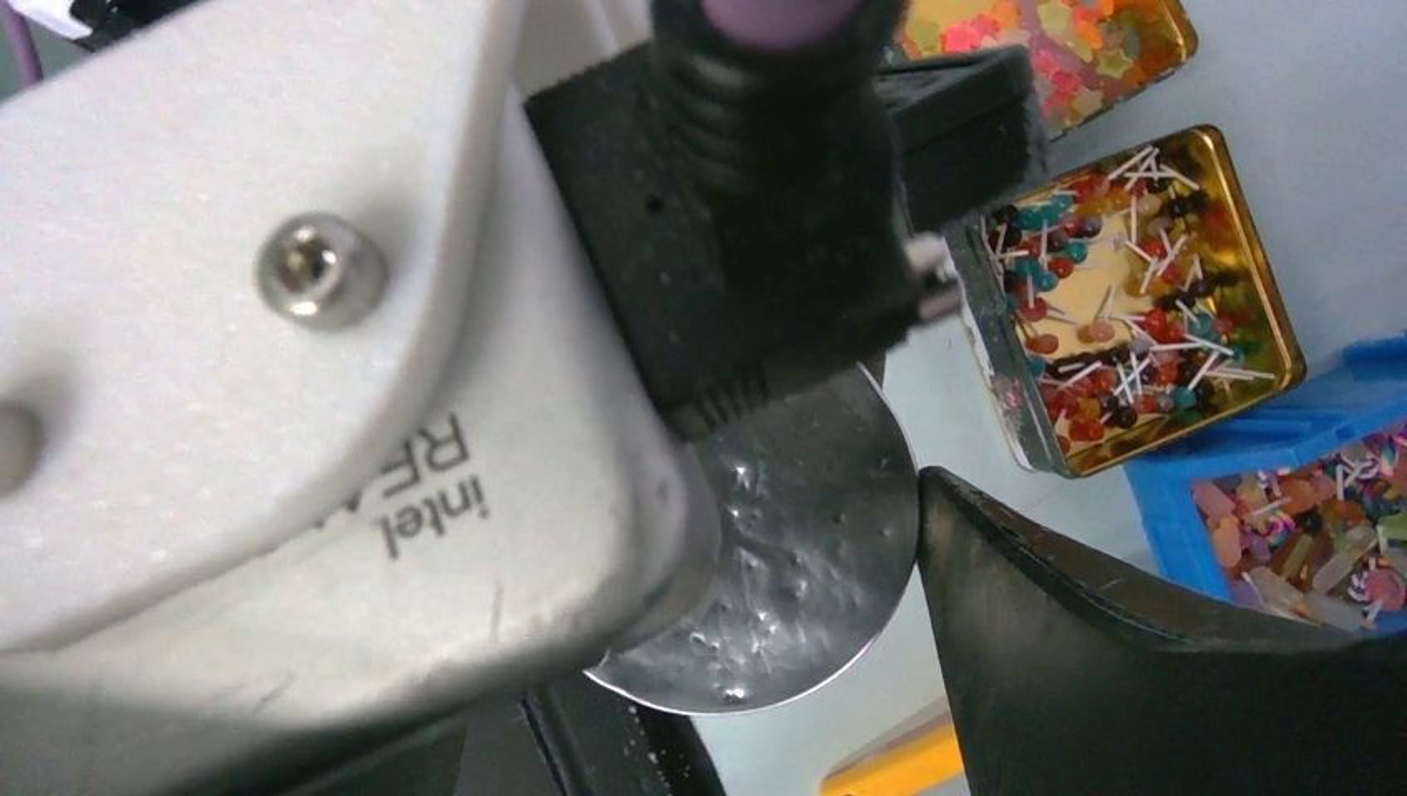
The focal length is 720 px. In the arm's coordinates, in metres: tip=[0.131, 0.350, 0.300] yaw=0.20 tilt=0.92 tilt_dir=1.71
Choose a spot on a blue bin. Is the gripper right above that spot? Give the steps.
Blue bin: pixel (1346, 405)
Going straight down, the gripper lands at: (705, 484)
Error right in the picture ≈ 0.373 m
Error up in the picture ≈ 0.020 m
Picture right, in the arm's axes = (cos(yaw), sin(yaw)) = (cos(0.20), sin(0.20)) = (0.980, 0.199)
Picture up, in the arm's axes = (-sin(yaw), cos(yaw)) = (-0.199, 0.980)
Move = error right × picture right + error up × picture up = 0.373 × (0.980, 0.199) + 0.020 × (-0.199, 0.980) = (0.362, 0.094) m
Goal = tip + move = (0.131, 0.350) + (0.362, 0.094) = (0.493, 0.444) m
Length of the move = √(0.362² + 0.094²) = 0.374 m
Lined up (within 0.02 m)? 0.374 ≥ 0.02, so no
